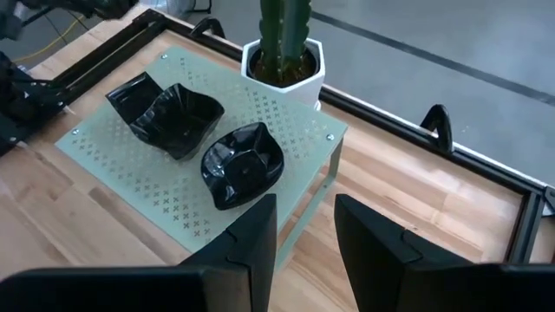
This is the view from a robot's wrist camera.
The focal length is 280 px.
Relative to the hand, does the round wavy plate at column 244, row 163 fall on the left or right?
left
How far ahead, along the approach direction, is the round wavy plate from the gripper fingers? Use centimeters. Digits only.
19.2
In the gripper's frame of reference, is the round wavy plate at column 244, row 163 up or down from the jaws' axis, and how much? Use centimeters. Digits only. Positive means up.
-6.2
